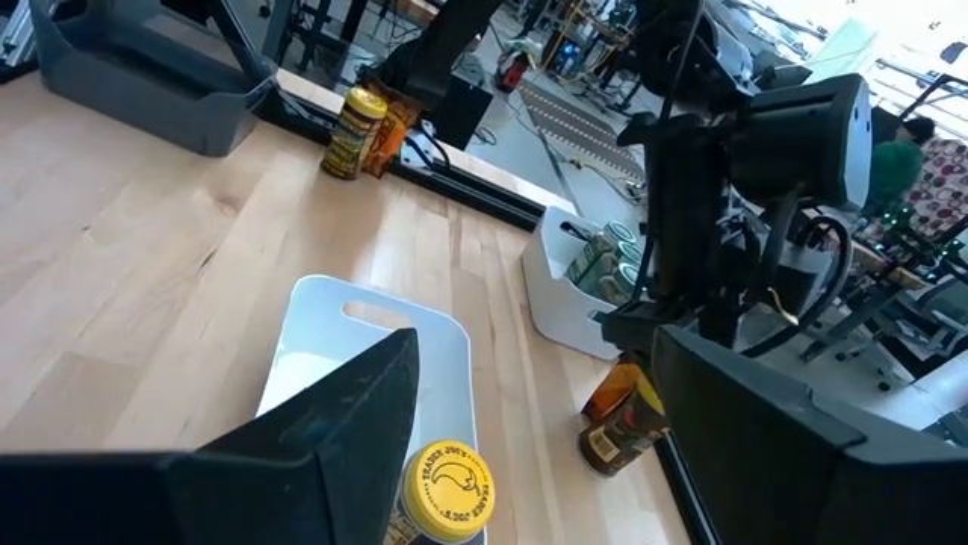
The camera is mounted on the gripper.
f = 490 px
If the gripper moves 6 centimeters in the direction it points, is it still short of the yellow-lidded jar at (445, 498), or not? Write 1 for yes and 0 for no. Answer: 1
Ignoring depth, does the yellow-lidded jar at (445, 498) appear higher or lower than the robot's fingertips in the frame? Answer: lower
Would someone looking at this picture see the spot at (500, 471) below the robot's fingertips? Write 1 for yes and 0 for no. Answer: 1
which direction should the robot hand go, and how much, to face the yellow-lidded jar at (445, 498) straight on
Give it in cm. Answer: left 2.9 / down 13.6
